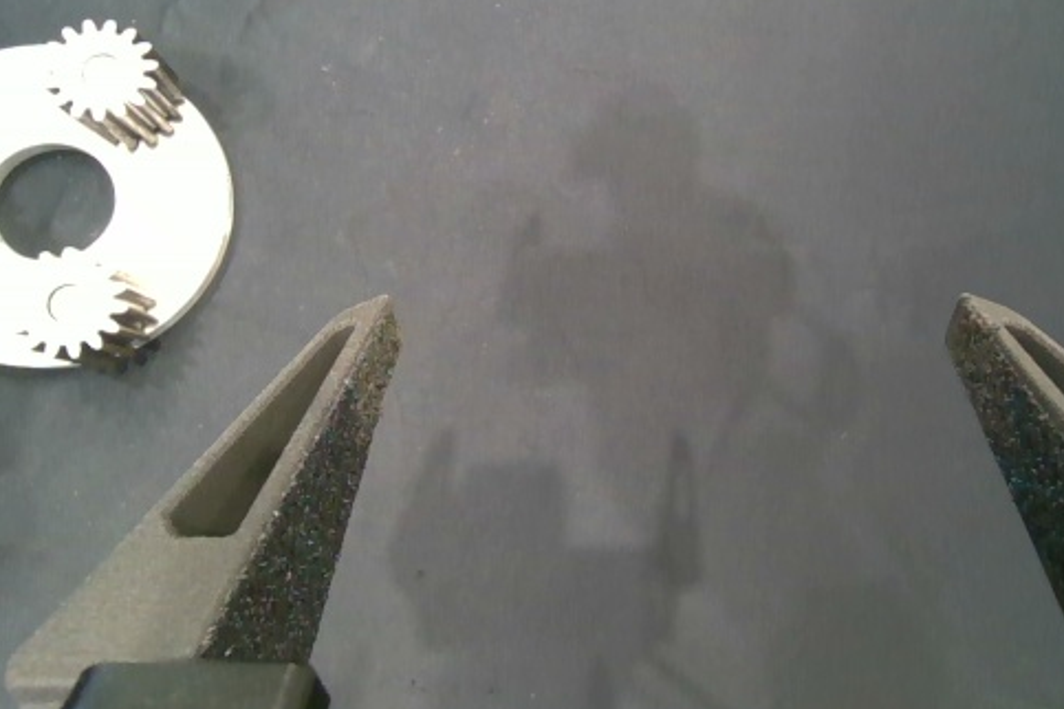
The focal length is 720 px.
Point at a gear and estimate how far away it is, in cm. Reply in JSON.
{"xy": [115, 86], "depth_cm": 28.4}
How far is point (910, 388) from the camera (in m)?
0.34
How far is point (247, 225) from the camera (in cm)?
31.1
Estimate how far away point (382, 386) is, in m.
0.12
